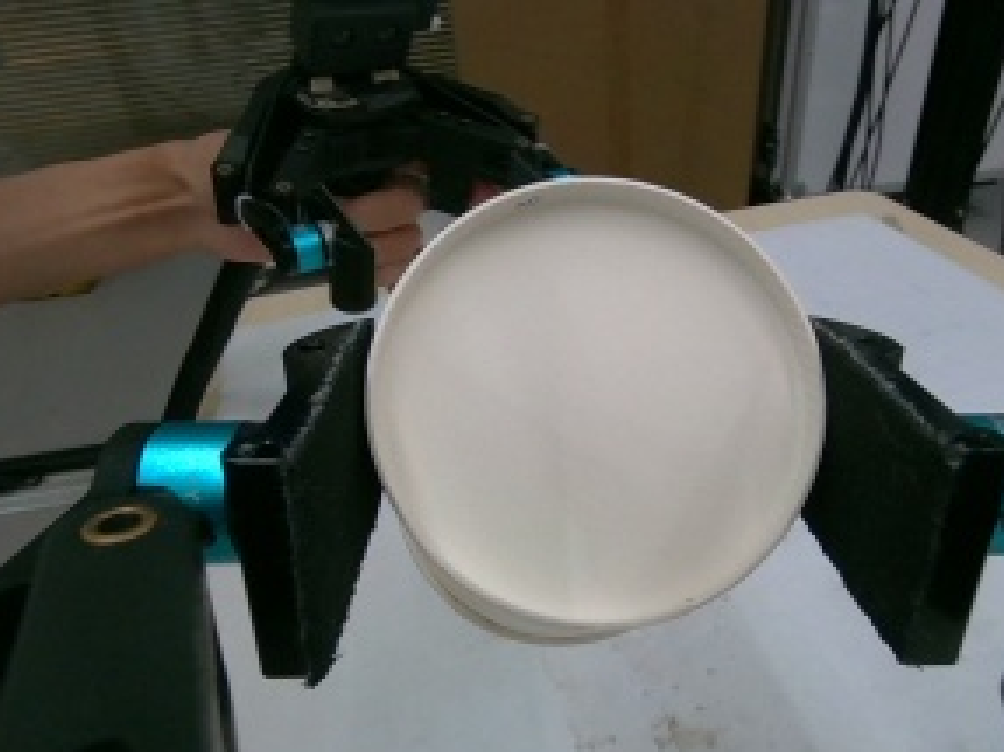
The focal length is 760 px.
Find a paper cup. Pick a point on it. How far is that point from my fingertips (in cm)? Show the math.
Where the fingertips would meet: pixel (584, 463), depth ≈ 11.2 cm
Paper cup: pixel (592, 400), depth ≈ 9.8 cm
Ahead = object depth − fingertip depth = 9.8 − 11.2 = -1.4 cm
Right of the fingertips ≈ 0.0 cm
Down from the fingertips ≈ -0.9 cm
Distance = √(ahead² + right² + down²) = √((-1.4)² + 0.0² + (-0.9)²) = 1.7 cm
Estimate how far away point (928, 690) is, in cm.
26.6
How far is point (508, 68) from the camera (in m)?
1.748
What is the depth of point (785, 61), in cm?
205.3
